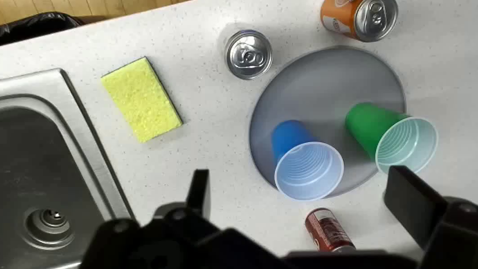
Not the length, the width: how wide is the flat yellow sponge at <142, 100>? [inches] Maybe 2.8 inches.
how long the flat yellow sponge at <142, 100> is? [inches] It's 4.3 inches long.
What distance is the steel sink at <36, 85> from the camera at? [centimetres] It's 45.5 centimetres away.
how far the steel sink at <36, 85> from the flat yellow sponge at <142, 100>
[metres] The distance is about 0.145 metres.
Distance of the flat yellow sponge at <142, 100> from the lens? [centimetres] That's 46.7 centimetres.
